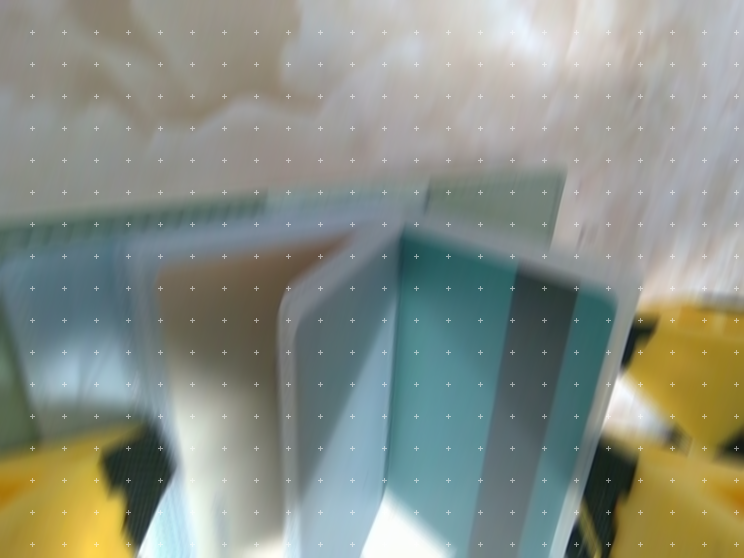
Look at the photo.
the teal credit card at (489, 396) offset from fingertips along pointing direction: 1.2 centimetres
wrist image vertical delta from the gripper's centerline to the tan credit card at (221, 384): 1.1 centimetres up
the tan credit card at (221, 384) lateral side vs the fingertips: left
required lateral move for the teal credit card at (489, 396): right
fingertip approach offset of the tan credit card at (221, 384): 0.8 centimetres
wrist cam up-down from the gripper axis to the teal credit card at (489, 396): 0.4 centimetres up
